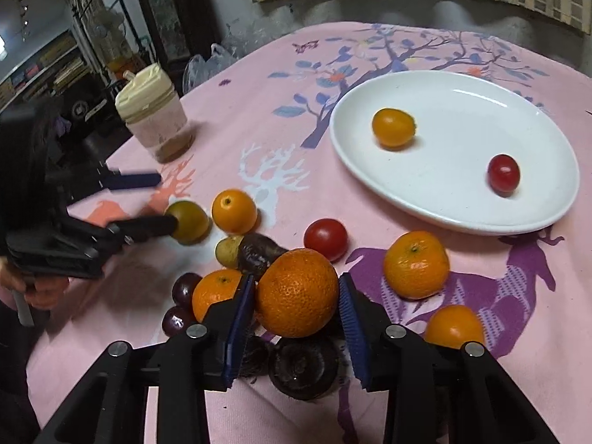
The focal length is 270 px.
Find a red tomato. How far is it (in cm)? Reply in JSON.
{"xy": [326, 237], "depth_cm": 17.8}
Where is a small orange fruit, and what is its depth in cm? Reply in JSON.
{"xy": [416, 262], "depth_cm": 14.4}
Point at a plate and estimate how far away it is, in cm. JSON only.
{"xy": [470, 120], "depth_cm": 24.7}
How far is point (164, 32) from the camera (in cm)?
130.2
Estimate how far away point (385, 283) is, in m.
0.169
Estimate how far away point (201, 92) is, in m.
0.461
